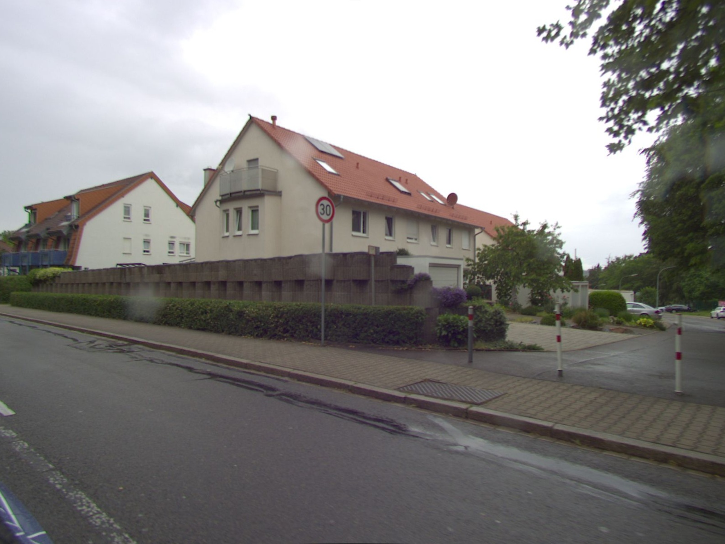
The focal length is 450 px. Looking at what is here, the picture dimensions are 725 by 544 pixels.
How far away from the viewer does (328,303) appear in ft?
36.8

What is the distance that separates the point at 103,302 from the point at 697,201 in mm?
28254

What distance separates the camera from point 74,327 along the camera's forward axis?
49.4ft

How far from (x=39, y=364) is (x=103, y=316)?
1105 centimetres

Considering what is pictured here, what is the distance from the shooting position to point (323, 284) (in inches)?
443

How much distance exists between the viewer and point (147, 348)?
35.3 feet

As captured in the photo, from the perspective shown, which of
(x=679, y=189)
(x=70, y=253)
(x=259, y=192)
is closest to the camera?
(x=259, y=192)

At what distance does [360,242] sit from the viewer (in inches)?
899

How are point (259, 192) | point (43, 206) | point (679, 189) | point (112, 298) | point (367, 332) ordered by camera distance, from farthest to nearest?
1. point (43, 206)
2. point (679, 189)
3. point (259, 192)
4. point (112, 298)
5. point (367, 332)

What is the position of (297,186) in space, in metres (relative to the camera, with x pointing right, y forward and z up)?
(-3.19, 21.98, 4.04)

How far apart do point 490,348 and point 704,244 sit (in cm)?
1874

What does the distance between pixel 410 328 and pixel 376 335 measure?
28.5 inches

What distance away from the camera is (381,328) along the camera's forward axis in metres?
9.84

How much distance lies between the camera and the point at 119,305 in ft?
56.4

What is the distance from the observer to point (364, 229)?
24563 mm

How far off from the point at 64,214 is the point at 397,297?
147ft

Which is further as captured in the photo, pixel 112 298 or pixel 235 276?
pixel 112 298

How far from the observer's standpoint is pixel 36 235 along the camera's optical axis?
39.5 m

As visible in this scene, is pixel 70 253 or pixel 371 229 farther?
pixel 70 253

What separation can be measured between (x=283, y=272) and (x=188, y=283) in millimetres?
5191

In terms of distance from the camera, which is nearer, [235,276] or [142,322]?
[235,276]

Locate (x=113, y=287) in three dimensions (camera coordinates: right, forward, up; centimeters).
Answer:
(-1121, 2023, -66)

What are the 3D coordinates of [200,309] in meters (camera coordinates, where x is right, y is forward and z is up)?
(-4.73, 13.16, -1.05)
